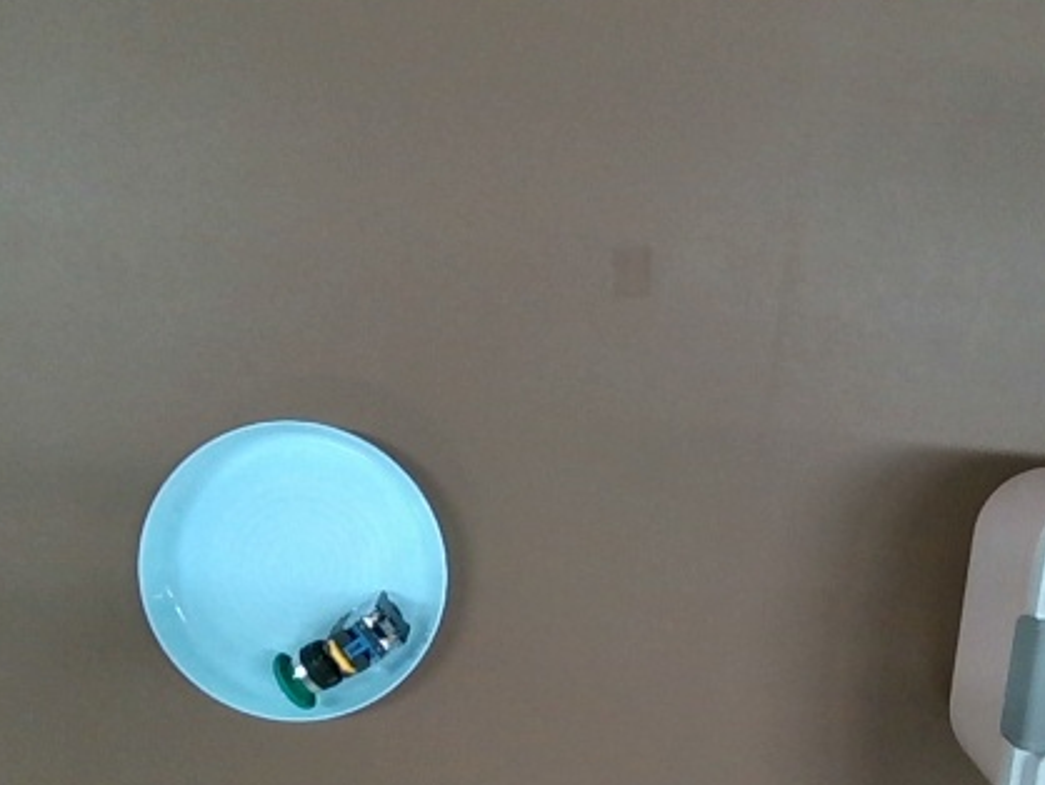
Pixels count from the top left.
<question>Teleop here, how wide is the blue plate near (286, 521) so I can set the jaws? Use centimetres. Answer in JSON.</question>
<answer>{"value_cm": 18.6}</answer>
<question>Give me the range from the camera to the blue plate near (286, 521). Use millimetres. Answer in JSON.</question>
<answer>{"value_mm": 592}</answer>
